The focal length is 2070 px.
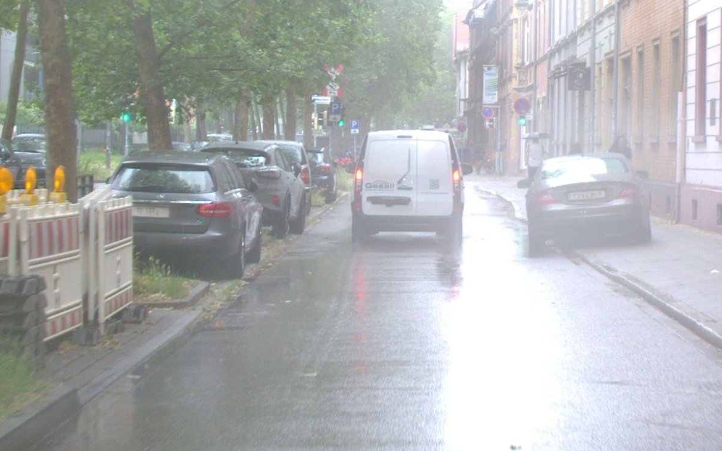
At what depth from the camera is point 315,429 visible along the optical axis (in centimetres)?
1157

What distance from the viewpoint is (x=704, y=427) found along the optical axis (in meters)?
11.4

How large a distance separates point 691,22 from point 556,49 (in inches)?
1612

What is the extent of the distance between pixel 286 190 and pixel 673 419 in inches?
835

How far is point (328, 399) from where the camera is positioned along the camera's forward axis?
510 inches

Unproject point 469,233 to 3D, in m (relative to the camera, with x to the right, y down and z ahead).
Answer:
(1.67, 0.12, 31.84)

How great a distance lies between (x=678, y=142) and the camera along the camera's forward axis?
40227 millimetres

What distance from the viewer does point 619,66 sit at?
53369mm

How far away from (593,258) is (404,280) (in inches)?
185

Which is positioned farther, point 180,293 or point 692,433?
point 180,293

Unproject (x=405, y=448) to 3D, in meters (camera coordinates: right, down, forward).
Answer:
(0.23, 1.14, 10.66)

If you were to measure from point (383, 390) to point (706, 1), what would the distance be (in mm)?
24203

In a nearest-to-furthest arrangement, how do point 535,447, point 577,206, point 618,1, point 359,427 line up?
1. point 535,447
2. point 359,427
3. point 577,206
4. point 618,1

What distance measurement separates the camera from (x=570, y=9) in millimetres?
71529

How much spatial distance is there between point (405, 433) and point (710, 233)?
20490mm

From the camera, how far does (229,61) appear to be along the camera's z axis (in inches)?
1274

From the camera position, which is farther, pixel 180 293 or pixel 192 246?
pixel 192 246

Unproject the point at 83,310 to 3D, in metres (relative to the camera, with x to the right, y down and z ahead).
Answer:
(-2.15, 0.66, 16.10)

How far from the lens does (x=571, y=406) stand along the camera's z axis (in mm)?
12393

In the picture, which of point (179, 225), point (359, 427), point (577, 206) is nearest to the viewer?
point (359, 427)

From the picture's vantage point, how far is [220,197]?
2350 centimetres

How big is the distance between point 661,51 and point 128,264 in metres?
27.9

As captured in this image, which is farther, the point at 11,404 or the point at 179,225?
the point at 179,225
